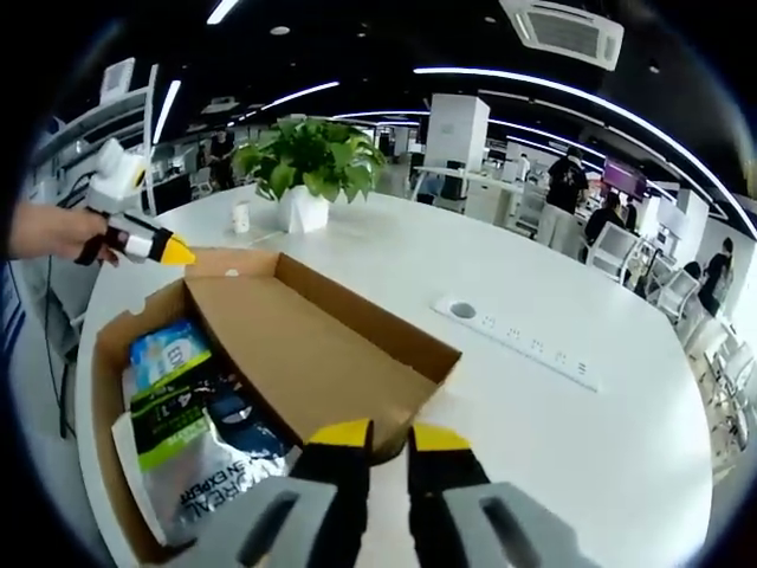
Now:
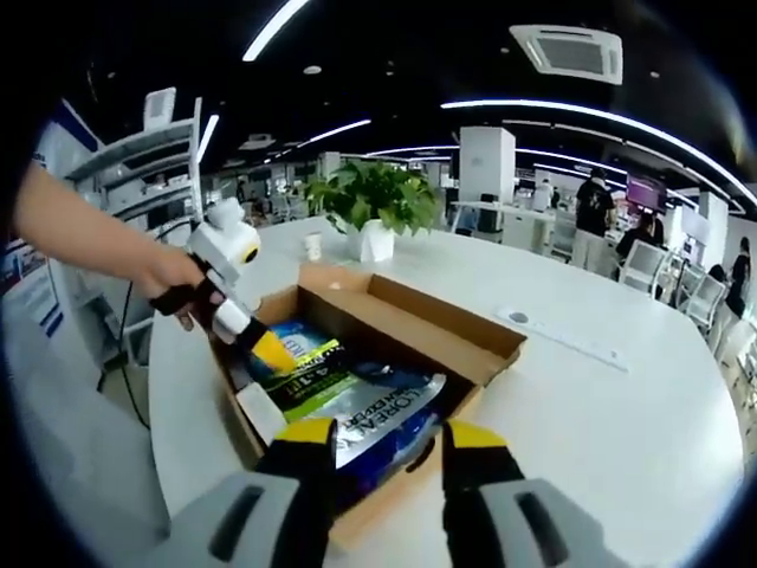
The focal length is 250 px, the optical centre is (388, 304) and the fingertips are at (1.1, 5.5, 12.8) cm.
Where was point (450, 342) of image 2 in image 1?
[362, 354]
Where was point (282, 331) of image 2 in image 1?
[170, 335]
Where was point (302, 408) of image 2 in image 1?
[154, 454]
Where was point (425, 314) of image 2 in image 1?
[336, 311]
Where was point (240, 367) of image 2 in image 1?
[131, 378]
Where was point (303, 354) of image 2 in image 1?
[182, 367]
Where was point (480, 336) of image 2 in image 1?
[404, 348]
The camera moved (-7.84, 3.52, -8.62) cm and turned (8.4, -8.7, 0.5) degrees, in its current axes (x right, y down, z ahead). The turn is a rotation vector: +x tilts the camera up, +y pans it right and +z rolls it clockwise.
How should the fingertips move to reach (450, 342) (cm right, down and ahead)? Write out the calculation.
Match in image 1: (362, 354)
Lens distortion: small
Without the rotation = (362, 354) rotated by (-8.4, 8.7, -0.5) degrees = (400, 393)
Disparity in y = 393 - 342 = 51 px
Pixels from centre = 393 - 304 = 89 px
Depth = (focal length · move down - pixels from centre · move ahead) / disparity = (250 · 3.52 - 89 · (-8.62)) / 51 = (880 - (-767.18)) / 51 = 1647.18 / 51 = 32.3 cm
Right of the camera = (x - centre x) · depth / focal length = (450 - 388) · 32.3 / 250 = 8.0 cm
Down from the camera = (y - centre y) · depth / focal length = (342 - 304) · 32.3 / 250 = 4.9 cm
Offset = (right, down, depth) - fingertips = (8.0, 4.9, 32.3) - (1.1, 5.5, 12.8) = (6.9, -0.6, 19.5) cm
Between the fingers? no
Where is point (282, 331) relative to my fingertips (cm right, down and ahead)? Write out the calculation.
Match in image 1: (170, 335)
Lens distortion: too large to triangulate
Estimated depth ≈ 33.3 cm
Right of the camera ≈ -15.3 cm
Down from the camera ≈ 3.9 cm
Offset = (right, down, depth) - fingertips = (-15.3, 3.9, 33.3) - (1.1, 5.5, 12.8) = (-16.4, -1.6, 20.5) cm
Between the fingers? no
